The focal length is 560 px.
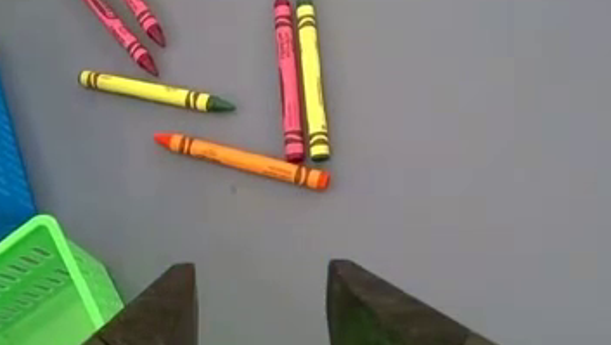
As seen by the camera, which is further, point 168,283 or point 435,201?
point 435,201

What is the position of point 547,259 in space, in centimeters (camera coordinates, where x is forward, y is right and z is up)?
(24.5, 9.6, -3.6)

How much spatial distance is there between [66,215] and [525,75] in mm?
231

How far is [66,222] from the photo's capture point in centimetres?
28.3

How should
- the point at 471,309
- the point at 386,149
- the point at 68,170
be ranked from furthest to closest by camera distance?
the point at 68,170 > the point at 386,149 > the point at 471,309

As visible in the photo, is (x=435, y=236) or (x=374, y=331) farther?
(x=435, y=236)

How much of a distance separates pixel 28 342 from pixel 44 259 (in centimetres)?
5.8

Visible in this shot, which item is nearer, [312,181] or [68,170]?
[312,181]

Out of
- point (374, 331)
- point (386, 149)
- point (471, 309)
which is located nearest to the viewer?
point (374, 331)

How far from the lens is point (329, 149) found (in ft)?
0.875

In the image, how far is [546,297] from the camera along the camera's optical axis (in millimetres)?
242

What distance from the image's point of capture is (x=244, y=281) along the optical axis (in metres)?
0.261

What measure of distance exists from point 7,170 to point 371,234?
18.1 centimetres

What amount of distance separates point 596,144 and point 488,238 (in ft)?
0.187

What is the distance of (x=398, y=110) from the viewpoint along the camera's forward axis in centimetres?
27.0

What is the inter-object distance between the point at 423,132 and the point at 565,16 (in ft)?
0.253

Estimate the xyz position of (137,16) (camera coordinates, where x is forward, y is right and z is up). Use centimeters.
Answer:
(30.0, -9.1, 8.5)

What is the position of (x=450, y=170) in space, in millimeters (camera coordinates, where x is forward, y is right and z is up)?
(260, 62, 0)

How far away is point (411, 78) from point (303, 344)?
130 mm

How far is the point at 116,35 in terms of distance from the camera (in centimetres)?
29.8

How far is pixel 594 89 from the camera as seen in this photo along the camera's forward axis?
10.22 inches

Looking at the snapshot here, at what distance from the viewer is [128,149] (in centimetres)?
28.7

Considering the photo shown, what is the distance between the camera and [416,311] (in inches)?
3.35
